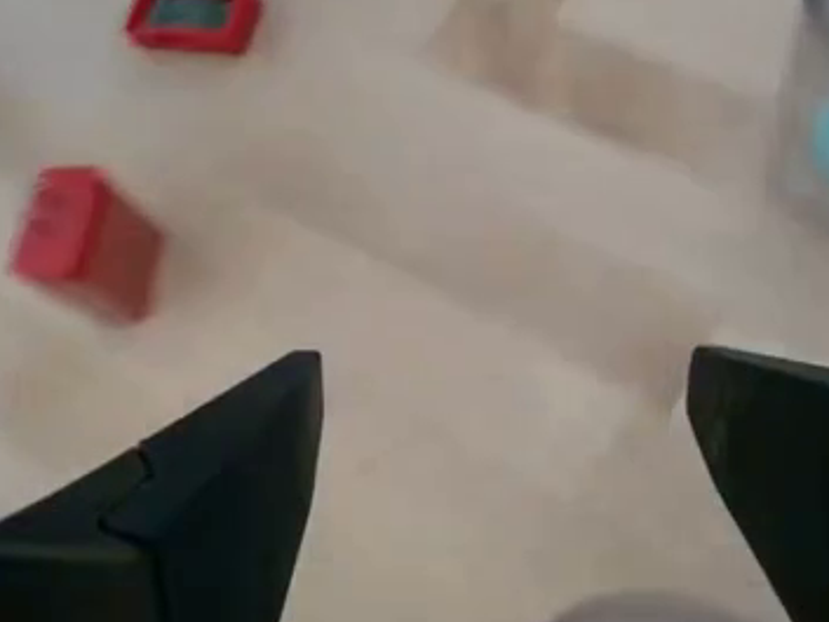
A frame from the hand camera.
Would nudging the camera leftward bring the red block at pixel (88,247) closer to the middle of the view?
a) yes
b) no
a) yes
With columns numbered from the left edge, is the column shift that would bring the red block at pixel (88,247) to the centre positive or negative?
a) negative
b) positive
b) positive
